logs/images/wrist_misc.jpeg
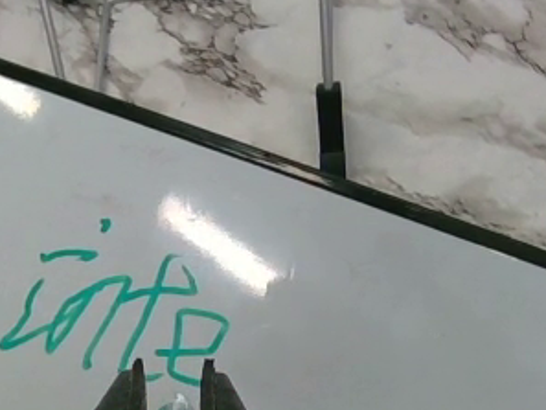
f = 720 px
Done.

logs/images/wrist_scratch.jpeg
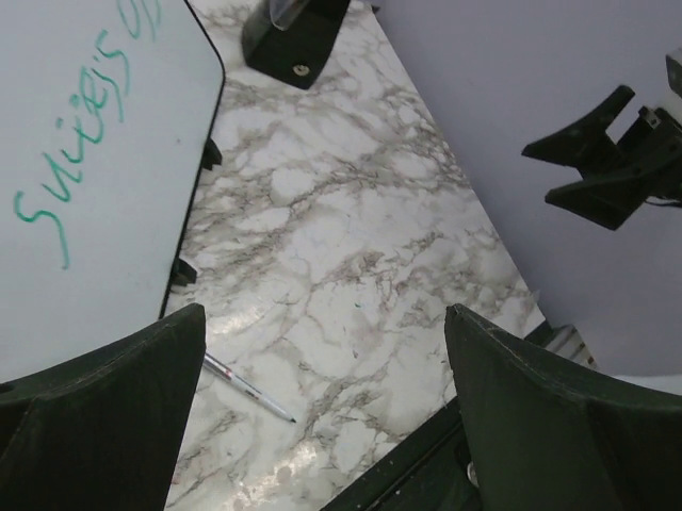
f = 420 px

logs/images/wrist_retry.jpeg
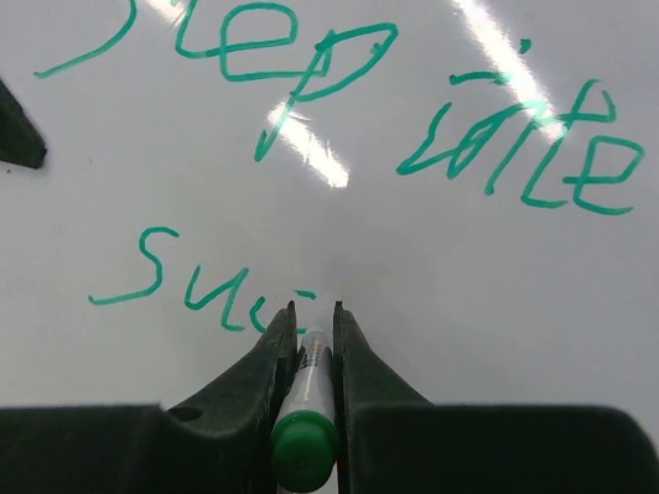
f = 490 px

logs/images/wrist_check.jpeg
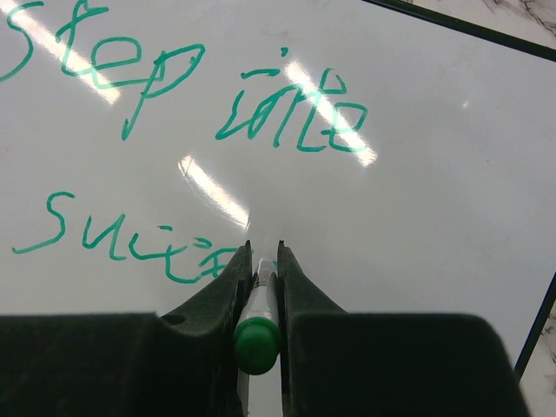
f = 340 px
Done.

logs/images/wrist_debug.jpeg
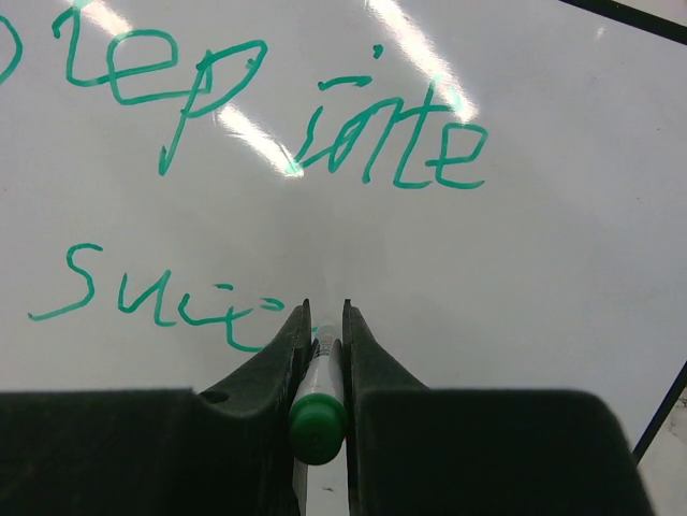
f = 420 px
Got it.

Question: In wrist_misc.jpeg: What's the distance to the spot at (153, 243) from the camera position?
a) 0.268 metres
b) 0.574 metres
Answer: a

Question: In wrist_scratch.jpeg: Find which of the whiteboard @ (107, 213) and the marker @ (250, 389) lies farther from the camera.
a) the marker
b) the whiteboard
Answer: a

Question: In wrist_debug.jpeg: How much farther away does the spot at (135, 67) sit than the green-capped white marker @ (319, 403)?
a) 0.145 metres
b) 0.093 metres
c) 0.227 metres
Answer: b

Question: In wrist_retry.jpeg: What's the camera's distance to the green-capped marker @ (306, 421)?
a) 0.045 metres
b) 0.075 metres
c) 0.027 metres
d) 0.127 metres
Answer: b

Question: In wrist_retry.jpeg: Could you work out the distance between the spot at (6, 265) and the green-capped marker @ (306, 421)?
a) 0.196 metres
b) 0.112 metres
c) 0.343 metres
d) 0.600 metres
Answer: a

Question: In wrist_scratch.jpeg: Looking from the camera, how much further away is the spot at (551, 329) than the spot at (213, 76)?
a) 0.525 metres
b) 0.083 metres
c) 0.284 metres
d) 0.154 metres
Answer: c

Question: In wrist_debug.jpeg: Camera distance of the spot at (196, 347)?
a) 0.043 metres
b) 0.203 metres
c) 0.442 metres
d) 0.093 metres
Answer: b

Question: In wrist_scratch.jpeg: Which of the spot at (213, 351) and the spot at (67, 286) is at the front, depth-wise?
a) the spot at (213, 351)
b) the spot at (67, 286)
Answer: b

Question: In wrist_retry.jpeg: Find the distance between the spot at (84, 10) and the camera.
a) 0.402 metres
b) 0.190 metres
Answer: b

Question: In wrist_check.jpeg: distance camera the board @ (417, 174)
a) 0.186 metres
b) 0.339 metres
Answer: a

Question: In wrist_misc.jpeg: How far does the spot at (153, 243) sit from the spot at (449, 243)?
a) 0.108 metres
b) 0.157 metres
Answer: a

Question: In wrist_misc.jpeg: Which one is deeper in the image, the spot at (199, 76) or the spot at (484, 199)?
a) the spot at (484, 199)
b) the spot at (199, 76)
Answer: b

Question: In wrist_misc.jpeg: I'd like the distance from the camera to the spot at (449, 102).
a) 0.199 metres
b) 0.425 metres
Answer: b

